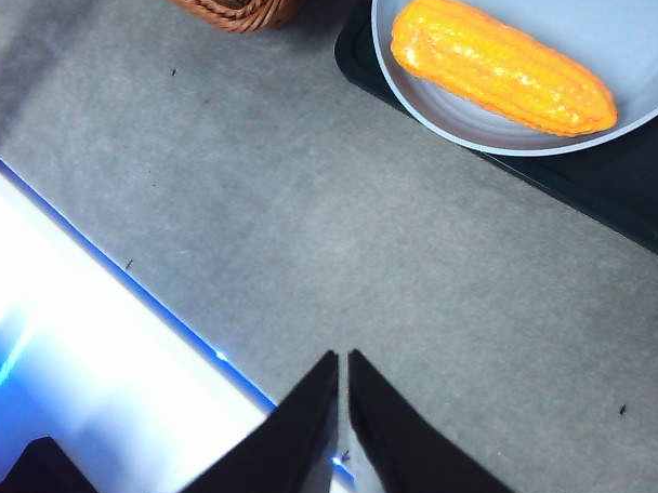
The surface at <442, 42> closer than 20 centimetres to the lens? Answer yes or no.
No.
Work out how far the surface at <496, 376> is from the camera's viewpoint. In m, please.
About 0.285 metres.
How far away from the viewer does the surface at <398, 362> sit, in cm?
30.5 centimetres or so.
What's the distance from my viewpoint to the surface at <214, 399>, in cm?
It's roughly 34.4 centimetres from the lens.
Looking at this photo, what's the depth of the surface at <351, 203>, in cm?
The surface at <351, 203> sits about 33.2 centimetres away.
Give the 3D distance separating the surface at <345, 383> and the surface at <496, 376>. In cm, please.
Best guess: 8.9 centimetres.
